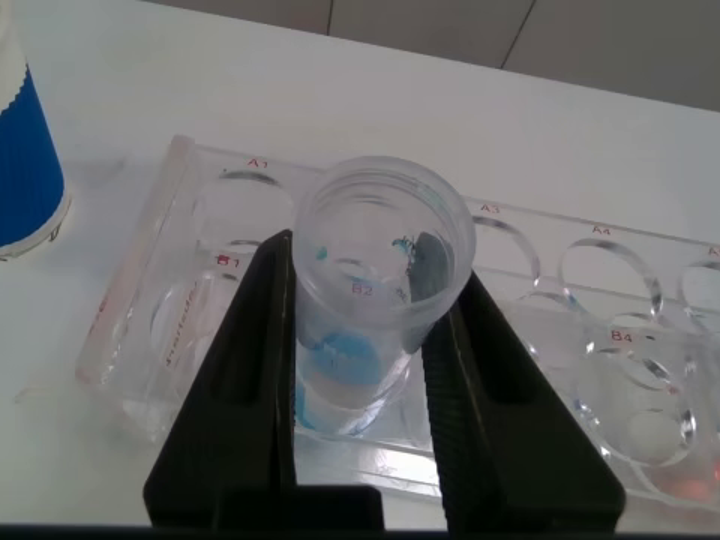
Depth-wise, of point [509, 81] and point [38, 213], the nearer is point [38, 213].
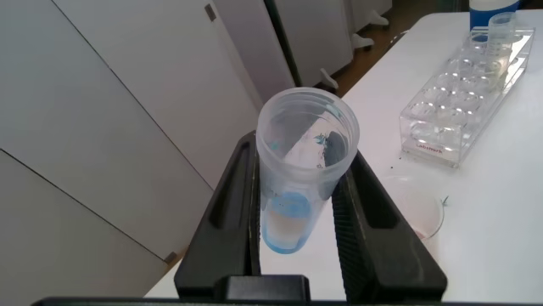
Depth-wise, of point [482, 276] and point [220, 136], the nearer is point [482, 276].
